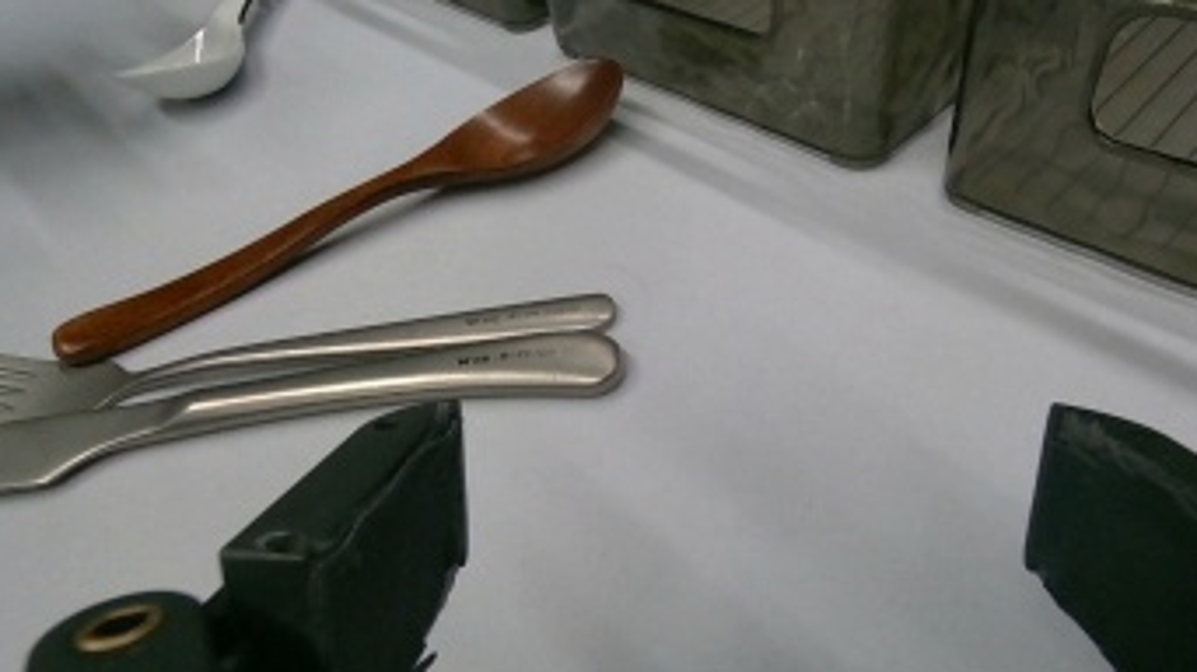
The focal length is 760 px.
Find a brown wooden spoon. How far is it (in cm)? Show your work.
Location: (334, 204)
Edges: (67, 363), (621, 86)
Apparent size = √((621 - 67)² + (363 - 86)²) = 619 px
Physical size ≈ 17.7 cm
Depth = focal length · physical size / apparent size = 760 · 17.7 / 619 = 21.7 cm
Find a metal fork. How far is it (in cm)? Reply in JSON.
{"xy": [334, 337], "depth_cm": 19.9}
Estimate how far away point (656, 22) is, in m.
0.247
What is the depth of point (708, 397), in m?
0.177
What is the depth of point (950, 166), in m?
0.207
